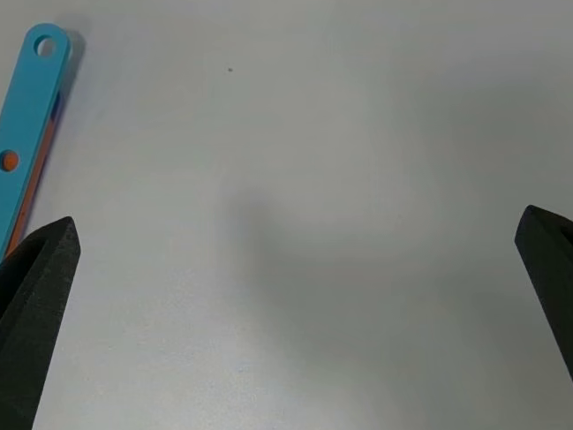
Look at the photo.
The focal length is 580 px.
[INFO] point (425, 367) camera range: 0.21 m
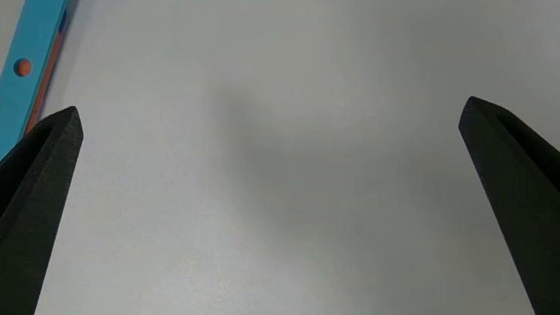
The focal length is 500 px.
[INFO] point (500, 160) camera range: 0.11 m
